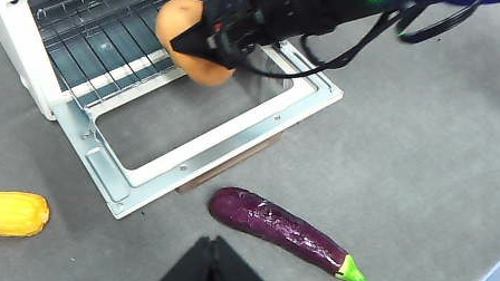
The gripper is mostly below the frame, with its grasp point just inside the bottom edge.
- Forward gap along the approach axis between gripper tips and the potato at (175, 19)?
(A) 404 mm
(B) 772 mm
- A
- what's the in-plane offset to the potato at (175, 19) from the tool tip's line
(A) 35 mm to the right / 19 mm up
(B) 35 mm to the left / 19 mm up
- B
